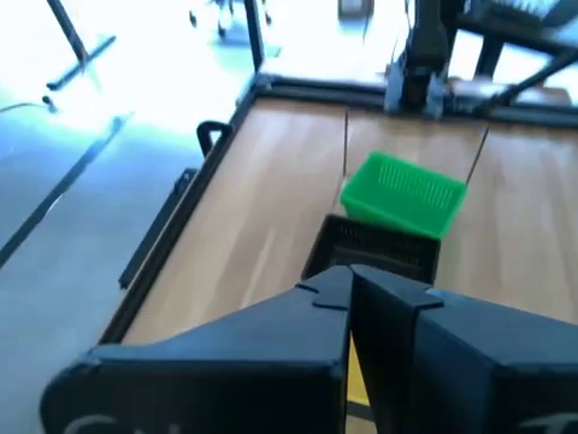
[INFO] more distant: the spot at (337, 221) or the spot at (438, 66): the spot at (438, 66)
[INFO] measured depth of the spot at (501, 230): 605 mm
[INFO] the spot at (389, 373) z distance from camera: 67 mm
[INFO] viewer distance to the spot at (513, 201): 638 mm
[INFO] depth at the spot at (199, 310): 559 mm
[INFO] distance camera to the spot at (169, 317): 555 mm
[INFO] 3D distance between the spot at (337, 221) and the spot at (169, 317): 274 mm
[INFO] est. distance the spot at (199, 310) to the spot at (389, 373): 523 mm
